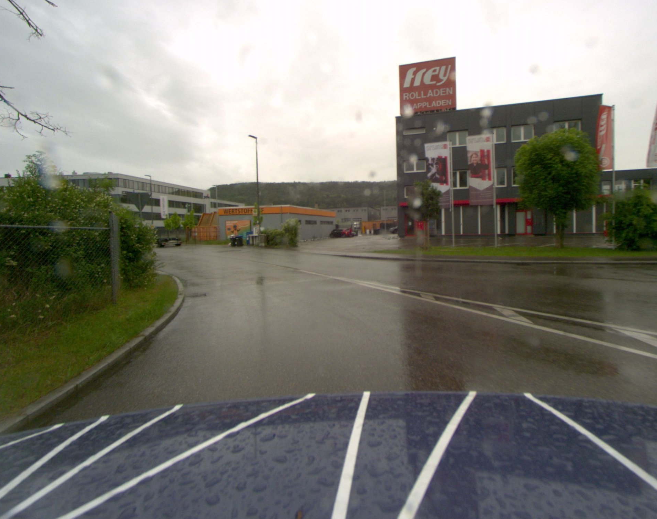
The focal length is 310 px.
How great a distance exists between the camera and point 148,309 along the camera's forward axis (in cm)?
760

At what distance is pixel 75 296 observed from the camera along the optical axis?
6.87 m

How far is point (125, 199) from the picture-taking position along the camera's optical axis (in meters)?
12.8

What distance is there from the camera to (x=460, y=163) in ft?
91.4

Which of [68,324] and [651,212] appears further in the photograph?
[651,212]

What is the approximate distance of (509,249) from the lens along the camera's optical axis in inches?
637

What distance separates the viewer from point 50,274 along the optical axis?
683cm

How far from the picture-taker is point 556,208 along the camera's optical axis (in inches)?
542

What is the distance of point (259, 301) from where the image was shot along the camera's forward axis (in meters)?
8.38

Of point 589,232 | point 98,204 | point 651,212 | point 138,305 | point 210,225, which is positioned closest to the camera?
point 138,305

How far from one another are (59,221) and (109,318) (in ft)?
7.96

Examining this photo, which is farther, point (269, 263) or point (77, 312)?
point (269, 263)

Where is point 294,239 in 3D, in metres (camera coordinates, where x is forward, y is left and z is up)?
(28.08, 2.71, 1.80)

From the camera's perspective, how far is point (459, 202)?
2743cm

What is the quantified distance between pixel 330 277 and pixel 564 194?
12.2m

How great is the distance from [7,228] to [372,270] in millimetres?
9560

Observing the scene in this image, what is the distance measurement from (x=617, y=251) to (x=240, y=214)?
39.3 metres

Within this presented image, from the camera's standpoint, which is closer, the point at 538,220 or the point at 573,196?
the point at 573,196

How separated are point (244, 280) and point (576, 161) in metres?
15.3

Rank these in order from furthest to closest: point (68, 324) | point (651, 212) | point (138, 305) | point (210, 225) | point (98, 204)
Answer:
point (210, 225), point (651, 212), point (98, 204), point (138, 305), point (68, 324)

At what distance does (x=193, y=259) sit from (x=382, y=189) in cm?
4347

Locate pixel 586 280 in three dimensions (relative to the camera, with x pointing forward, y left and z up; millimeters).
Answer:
(8146, -7404, -630)

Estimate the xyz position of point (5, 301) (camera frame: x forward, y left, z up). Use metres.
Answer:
(5.38, 4.70, -0.58)
